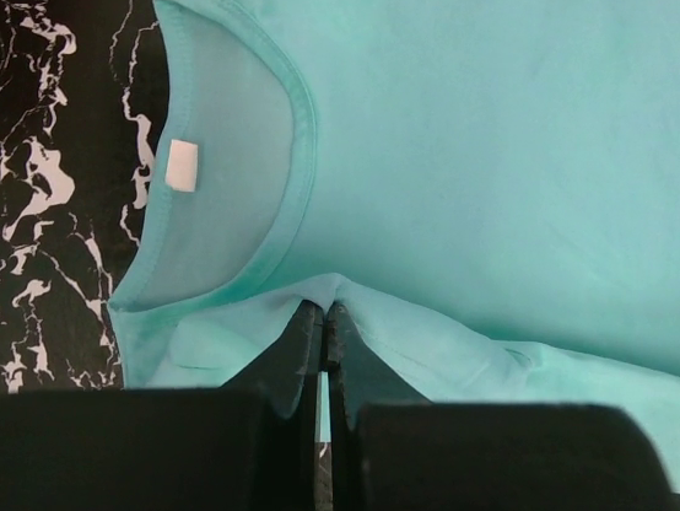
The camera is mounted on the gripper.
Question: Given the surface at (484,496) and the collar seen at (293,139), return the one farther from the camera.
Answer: The collar seen at (293,139)

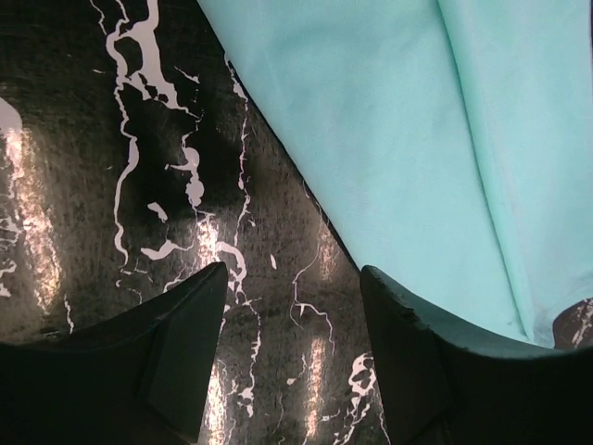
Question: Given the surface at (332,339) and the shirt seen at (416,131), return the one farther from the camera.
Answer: The surface at (332,339)

